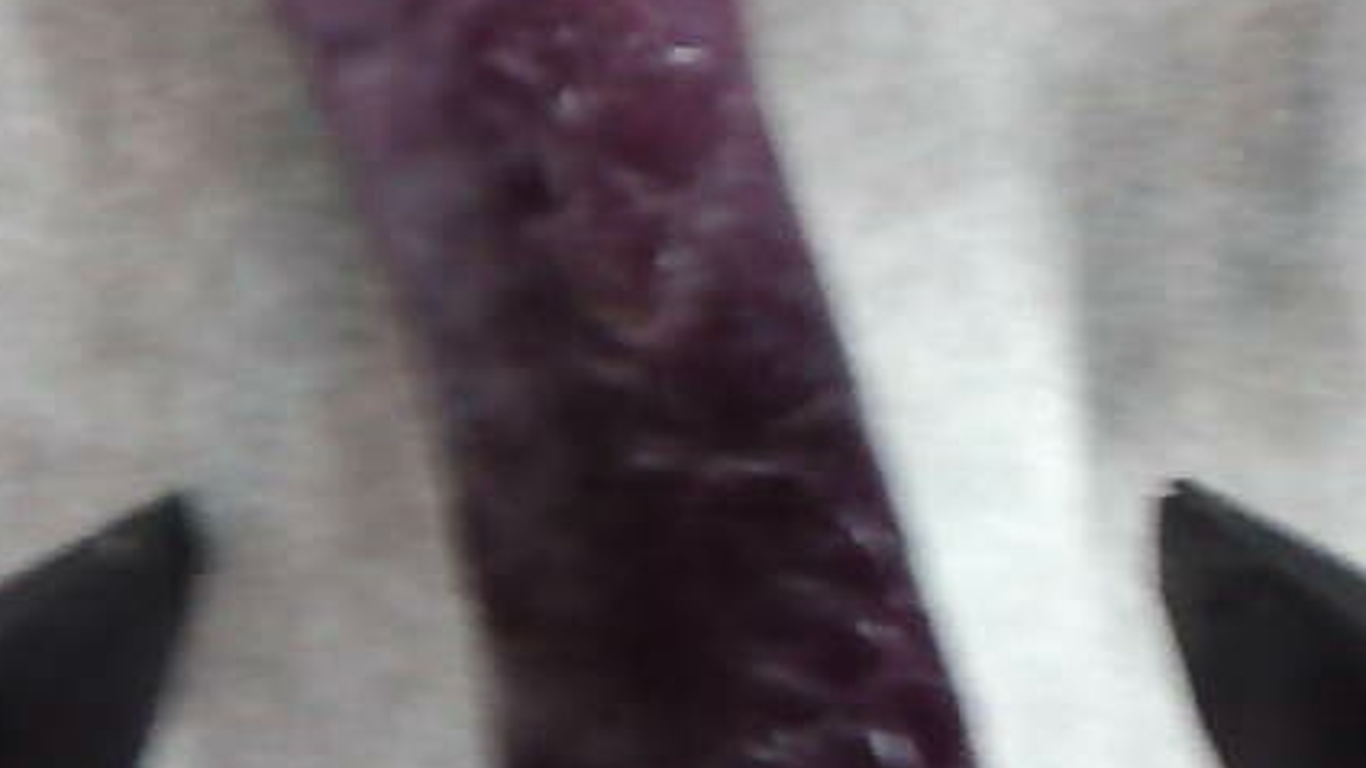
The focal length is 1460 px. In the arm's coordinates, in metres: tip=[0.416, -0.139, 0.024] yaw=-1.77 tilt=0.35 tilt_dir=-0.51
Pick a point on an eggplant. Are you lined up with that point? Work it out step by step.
Eggplant: pixel (589, 340)
Spot straight below the gripper: (672, 536)
Gap right in the image ~ -0.008 m
Gap up in the image ~ 0.020 m
Image right, in the arm's axes = (cos(yaw), sin(yaw)) = (cos(-1.77), sin(-1.77)) = (-0.198, -0.980)
Image up, in the arm's axes = (-sin(yaw), cos(yaw)) = (0.980, -0.198)
Move = gap right * image right + gap up * image up = -0.008 * (-0.198, -0.980) + 0.020 * (0.980, -0.198) = (0.021, 0.004) m
Goal = tip + move = (0.416, -0.139) + (0.021, 0.004) = (0.437, -0.135) m
Length of the move = sqrt(0.021**2 + 0.004**2) = 0.021 m
Lined up (within 0.02 m)? 0.021 >= 0.02, so no
